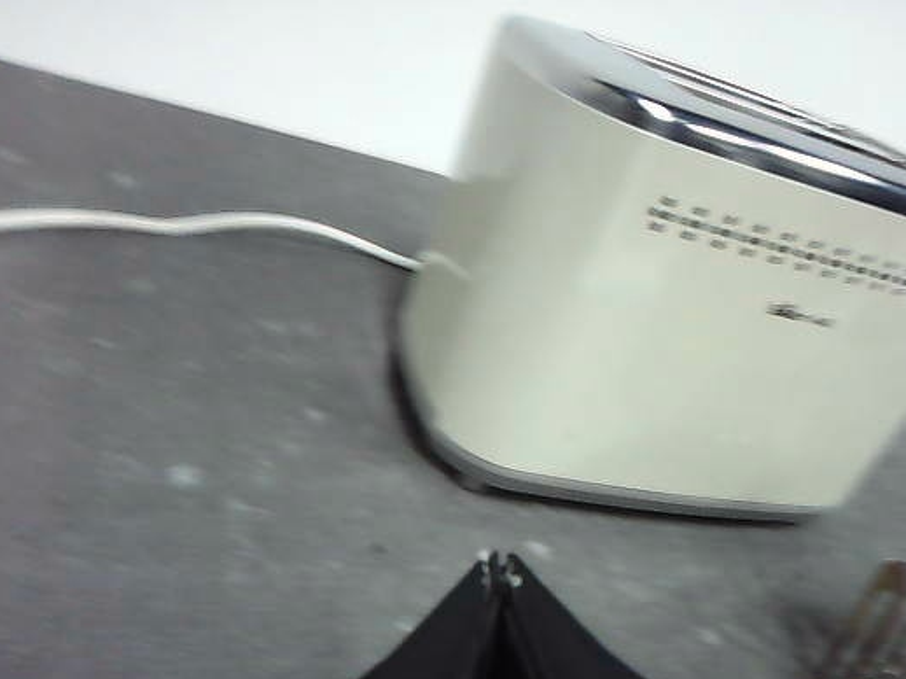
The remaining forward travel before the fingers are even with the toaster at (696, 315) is 18.4 centimetres.
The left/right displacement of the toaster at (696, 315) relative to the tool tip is 7.6 centimetres to the right.
